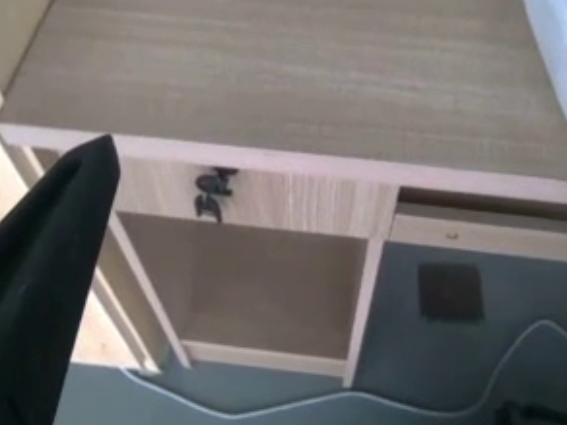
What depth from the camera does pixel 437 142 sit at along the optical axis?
46.8 cm

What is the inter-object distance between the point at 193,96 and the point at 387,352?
29.33 inches

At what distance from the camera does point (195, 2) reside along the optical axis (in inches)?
21.60

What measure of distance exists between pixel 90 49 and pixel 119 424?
74.0 cm

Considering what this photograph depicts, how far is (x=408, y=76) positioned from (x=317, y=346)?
592 mm

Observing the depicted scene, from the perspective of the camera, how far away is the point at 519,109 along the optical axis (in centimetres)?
48.7

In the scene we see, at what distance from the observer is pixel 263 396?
108.5cm

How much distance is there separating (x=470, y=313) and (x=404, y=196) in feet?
2.162

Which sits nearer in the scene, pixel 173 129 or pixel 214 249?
pixel 173 129

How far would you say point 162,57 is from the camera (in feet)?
1.691

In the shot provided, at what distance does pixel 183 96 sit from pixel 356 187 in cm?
15.7

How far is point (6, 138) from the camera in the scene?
0.501 metres

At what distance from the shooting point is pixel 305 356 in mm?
997

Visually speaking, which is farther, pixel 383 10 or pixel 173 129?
pixel 383 10

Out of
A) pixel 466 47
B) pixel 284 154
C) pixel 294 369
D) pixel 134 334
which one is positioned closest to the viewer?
pixel 284 154

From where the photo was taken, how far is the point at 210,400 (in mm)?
1085

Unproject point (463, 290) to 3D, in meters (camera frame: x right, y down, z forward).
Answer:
(0.330, 0.142, 1.168)

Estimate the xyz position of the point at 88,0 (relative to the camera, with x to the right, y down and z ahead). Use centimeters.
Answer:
(-17.0, -18.5, 55.2)

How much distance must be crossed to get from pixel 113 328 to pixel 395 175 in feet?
1.909

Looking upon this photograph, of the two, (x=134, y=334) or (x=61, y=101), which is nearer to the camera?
(x=61, y=101)

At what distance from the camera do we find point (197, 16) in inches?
21.25

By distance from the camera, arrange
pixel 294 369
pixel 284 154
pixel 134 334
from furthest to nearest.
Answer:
1. pixel 294 369
2. pixel 134 334
3. pixel 284 154

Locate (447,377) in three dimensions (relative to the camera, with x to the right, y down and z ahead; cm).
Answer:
(27.9, 27.9, 108.8)
